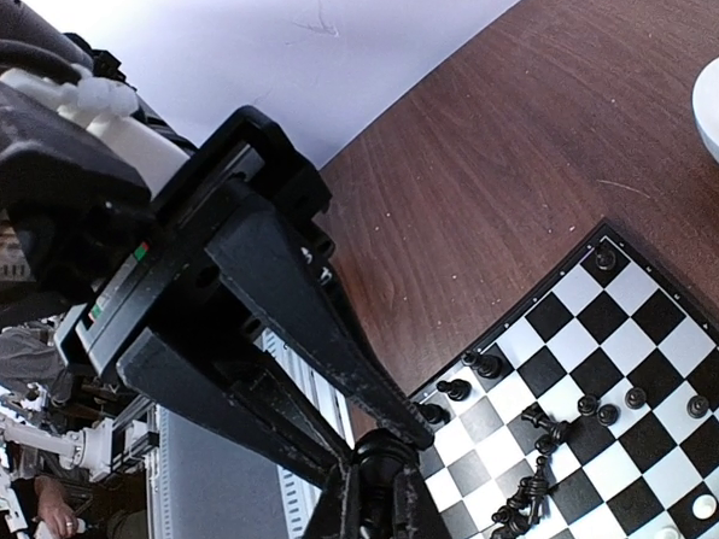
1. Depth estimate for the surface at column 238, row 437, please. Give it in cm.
Approx. 9.9 cm.
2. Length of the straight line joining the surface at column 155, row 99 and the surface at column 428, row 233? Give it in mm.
Approx. 489 mm.
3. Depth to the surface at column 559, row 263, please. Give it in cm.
Approx. 31.2 cm.
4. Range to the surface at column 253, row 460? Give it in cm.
Approx. 49.5 cm.
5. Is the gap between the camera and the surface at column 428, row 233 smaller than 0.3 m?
No.
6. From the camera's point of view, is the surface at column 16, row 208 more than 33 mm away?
Yes.
